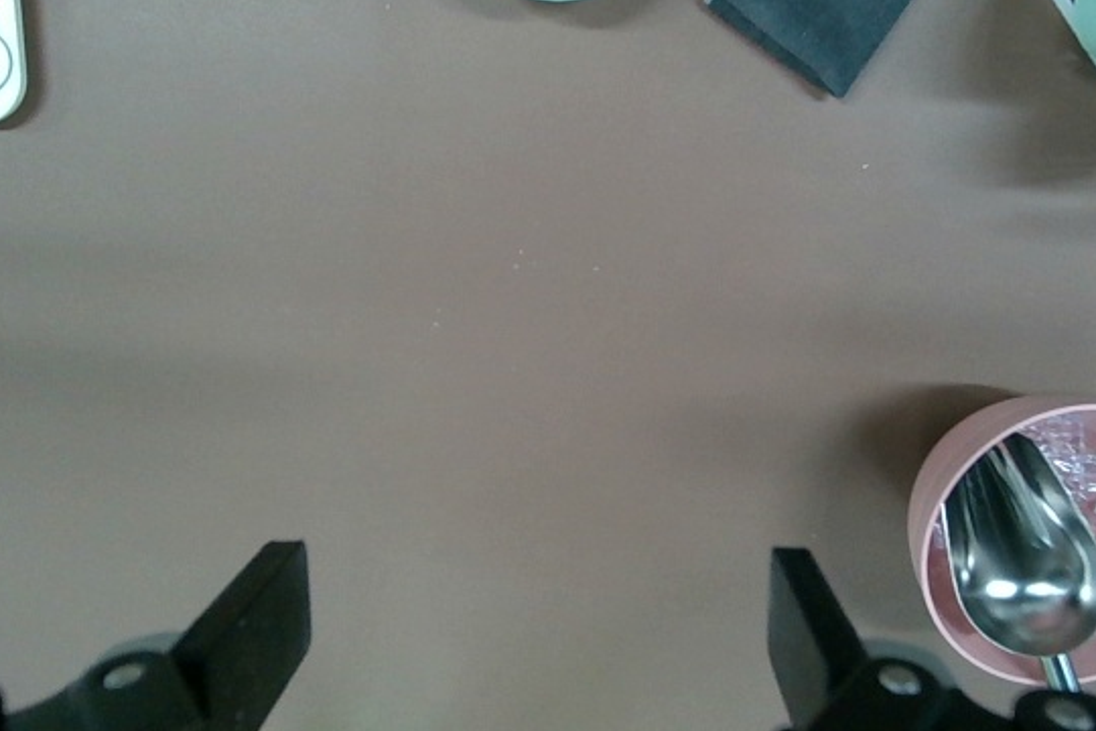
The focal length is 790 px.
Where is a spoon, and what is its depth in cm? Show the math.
Location: (1032, 571)
Endpoints: (967, 612), (1090, 533)
Size in pixels = sqrt((1090 - 967)**2 + (612 - 533)**2) = 146 px
True size ~ 9.4 cm
Distance = focal length * true size / size in pixels = 790 * 9.4 / 146 = 50.9 cm
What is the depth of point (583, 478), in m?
0.578
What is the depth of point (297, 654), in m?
0.143
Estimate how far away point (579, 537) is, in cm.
58.8
